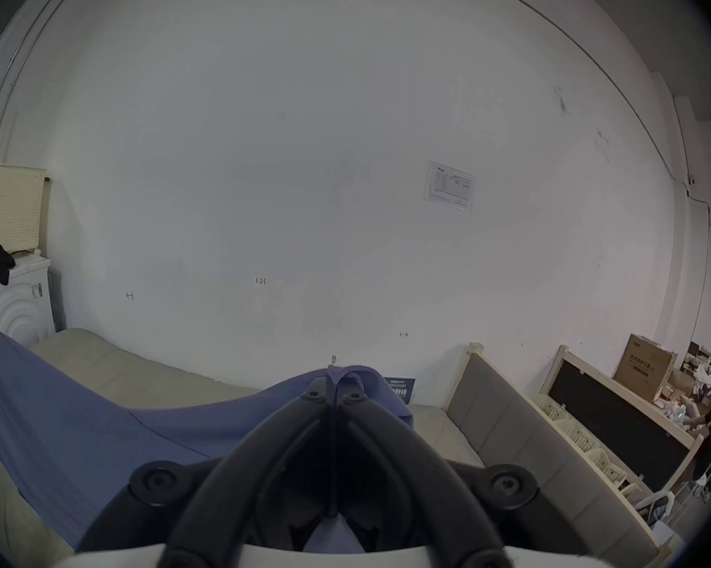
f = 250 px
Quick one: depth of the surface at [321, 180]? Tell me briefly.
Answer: Somewhere near 84.2 cm.
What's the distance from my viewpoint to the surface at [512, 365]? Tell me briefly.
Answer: 116.8 cm.
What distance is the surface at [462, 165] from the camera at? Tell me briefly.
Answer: The surface at [462, 165] sits about 89.5 cm away.
